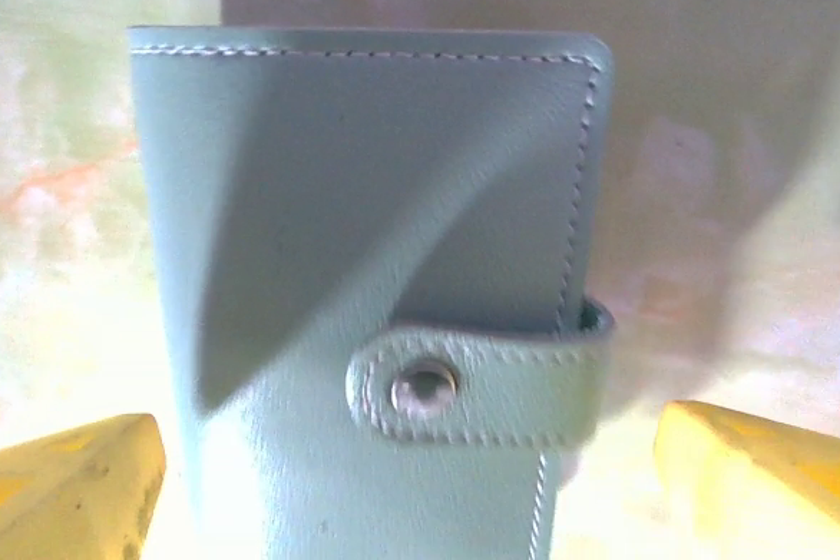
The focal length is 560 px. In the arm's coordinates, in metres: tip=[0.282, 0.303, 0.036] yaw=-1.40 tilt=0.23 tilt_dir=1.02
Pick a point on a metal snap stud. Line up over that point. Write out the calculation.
Metal snap stud: at (425, 388)
Spot straight below the gripper: (408, 435)
Offset right in the image ≈ 0.003 m
Offset up in the image ≈ 0.013 m
Image right, in the arm's axes = (cos(yaw), sin(yaw)) = (cos(-1.40), sin(-1.40)) = (0.170, -0.985)
Image up, in the arm's axes = (-sin(yaw), cos(yaw)) = (0.985, 0.170)
Move = offset right * image right + offset up * image up = 0.003 * (0.170, -0.985) + 0.013 * (0.985, 0.170) = (0.013, -0.001) m
Target = tip + move = (0.282, 0.303) + (0.013, -0.001) = (0.295, 0.302) m
Length of the move = sqrt(0.013^2 + (-0.001)^2) = 0.013 m
Lined up already (within 0.02 m)? 0.013 < 0.02, so yes
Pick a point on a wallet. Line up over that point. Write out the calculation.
Wallet: at (373, 195)
Spot straight below the gripper: (408, 435)
Offset right in the image ≈ -0.004 m
Offset up in the image ≈ 0.041 m
Image right, in the arm's axes = (cos(yaw), sin(yaw)) = (cos(-1.40), sin(-1.40)) = (0.170, -0.985)
Image up, in the arm's axes = (-sin(yaw), cos(yaw)) = (0.985, 0.170)
Move = offset right * image right + offset up * image up = -0.004 * (0.170, -0.985) + 0.041 * (0.985, 0.170) = (0.040, 0.011) m
Target = tip + move = (0.282, 0.303) + (0.040, 0.011) = (0.322, 0.314) m
Length of the move = sqrt(0.040^2 + 0.011^2) = 0.041 m
Lined up already (within 0.02 m)? 0.041 >= 0.02, so no
